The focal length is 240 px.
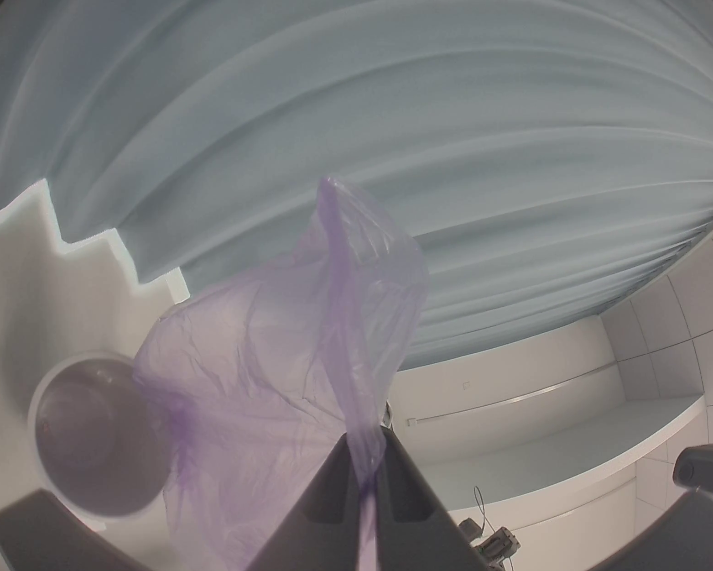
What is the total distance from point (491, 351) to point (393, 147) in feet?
7.550

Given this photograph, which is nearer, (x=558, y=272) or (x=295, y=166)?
(x=295, y=166)

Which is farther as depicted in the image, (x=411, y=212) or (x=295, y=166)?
(x=411, y=212)

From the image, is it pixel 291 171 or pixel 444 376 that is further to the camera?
pixel 444 376

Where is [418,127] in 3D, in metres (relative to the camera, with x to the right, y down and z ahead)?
(0.086, -0.226, 0.296)

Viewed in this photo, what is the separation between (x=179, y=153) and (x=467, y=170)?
508 millimetres

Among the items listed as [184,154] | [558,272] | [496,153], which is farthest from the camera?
[558,272]

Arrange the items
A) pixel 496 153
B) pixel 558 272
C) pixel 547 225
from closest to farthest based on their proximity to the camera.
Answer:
pixel 496 153
pixel 547 225
pixel 558 272

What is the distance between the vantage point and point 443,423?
6.489 ft

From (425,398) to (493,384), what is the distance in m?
0.685

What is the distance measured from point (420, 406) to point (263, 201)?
7.681ft

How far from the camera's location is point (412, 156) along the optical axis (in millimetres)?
315

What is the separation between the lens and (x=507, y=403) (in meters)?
1.827

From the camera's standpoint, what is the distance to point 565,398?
1.614 meters

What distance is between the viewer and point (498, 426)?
177.9 cm

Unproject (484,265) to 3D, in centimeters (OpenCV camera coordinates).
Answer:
(42.5, -7.1, 72.9)

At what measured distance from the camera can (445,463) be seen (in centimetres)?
177.1

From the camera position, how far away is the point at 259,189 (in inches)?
13.55

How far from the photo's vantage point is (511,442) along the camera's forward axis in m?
1.668

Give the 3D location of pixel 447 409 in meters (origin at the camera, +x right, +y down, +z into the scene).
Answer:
(0.892, 1.198, 2.013)

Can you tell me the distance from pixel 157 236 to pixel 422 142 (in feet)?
1.641

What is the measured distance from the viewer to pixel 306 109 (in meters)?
0.296

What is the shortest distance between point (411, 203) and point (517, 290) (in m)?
0.764
